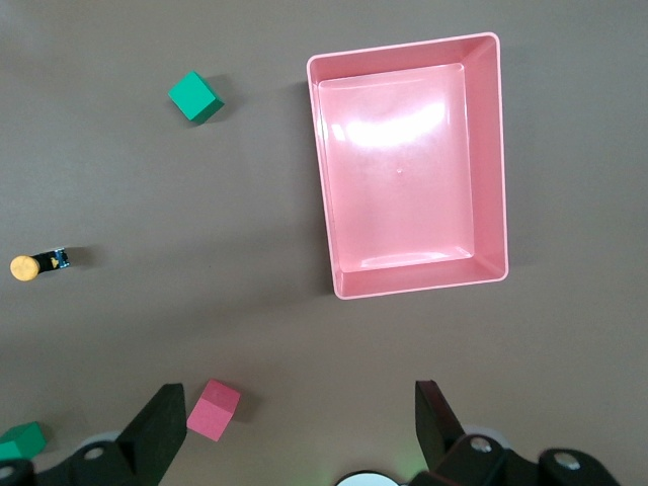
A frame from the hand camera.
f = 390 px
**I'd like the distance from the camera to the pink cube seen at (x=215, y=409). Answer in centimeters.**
~62.9 centimeters

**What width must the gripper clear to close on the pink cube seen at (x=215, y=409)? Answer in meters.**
~0.060 meters

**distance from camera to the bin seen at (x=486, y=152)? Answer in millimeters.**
~554 millimeters

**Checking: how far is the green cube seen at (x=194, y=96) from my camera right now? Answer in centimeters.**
~54.2 centimeters

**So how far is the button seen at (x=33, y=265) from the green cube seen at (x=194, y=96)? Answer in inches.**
~13.2 inches

